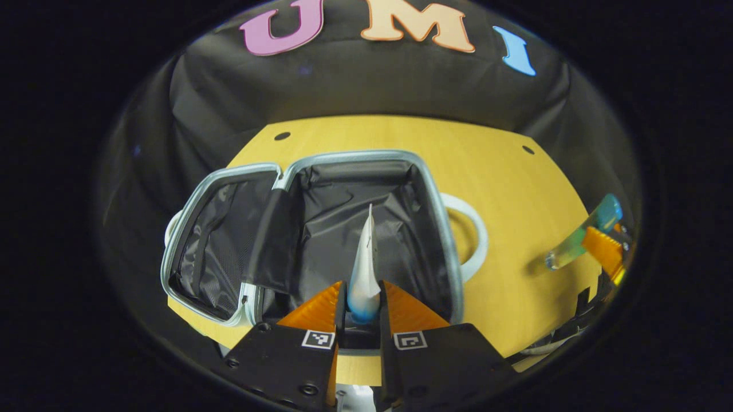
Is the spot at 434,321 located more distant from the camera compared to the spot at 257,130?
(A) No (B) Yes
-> A
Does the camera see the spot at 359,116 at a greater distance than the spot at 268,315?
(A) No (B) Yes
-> B
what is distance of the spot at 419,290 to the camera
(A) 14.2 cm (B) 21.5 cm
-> B
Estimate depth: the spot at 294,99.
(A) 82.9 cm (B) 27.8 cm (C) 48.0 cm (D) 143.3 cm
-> C
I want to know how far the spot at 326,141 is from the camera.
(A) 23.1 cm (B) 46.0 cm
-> B
